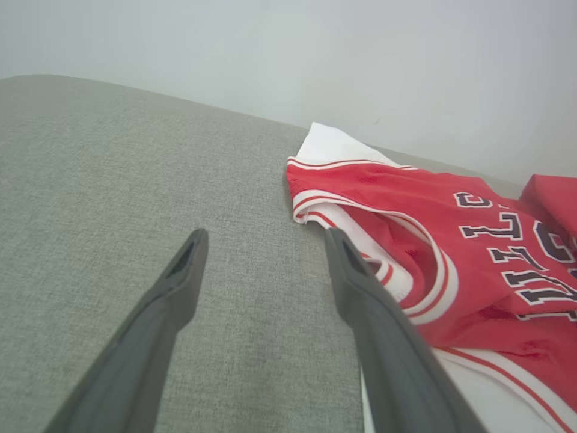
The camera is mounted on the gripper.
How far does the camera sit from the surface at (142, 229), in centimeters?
Maybe 18.8 cm.
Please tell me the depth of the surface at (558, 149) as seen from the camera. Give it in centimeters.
67.9 cm or so.
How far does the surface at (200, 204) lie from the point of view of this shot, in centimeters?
The surface at (200, 204) sits about 22.1 cm away.
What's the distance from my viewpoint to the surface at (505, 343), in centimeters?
The surface at (505, 343) sits about 18.0 cm away.
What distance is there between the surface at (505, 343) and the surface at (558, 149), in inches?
About 28.6 in, straight-line.
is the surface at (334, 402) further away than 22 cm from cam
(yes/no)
no
